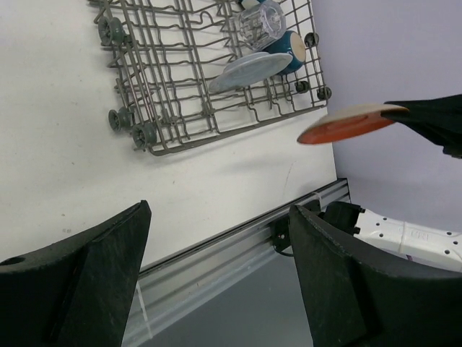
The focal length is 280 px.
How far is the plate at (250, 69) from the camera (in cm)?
44.0
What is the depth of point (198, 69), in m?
0.494
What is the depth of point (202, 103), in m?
0.498
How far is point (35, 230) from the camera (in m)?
0.326
